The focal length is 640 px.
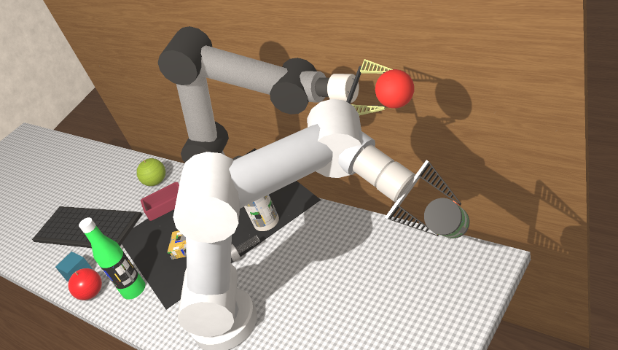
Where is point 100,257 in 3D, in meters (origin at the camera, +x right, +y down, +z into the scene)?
(-0.459, 0.183, 1.407)

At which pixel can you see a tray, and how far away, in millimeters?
(160,201), 1740 millimeters

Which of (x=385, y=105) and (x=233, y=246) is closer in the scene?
(x=385, y=105)

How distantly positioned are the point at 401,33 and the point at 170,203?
2.420 ft

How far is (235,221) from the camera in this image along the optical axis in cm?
108.4

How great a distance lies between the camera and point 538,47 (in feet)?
4.355

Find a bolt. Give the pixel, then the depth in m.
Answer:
[243, 248], 1.479 m

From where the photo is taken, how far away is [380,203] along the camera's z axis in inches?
79.82

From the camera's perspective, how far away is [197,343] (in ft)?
4.319

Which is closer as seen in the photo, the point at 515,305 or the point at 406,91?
the point at 406,91

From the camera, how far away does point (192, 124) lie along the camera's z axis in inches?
59.81

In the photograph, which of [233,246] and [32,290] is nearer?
[233,246]

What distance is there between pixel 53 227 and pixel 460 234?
115.8cm

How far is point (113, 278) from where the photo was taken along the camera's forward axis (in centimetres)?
144.7

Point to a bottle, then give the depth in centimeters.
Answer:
(113, 261), 141.9 centimeters

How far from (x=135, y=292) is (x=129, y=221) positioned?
26.6cm

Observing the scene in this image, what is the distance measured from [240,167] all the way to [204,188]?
0.307ft

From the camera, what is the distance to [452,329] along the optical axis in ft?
3.898

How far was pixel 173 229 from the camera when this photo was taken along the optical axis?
1.640 m

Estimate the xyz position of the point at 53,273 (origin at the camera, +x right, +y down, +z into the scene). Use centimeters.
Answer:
(-66.2, 25.4, 165.1)
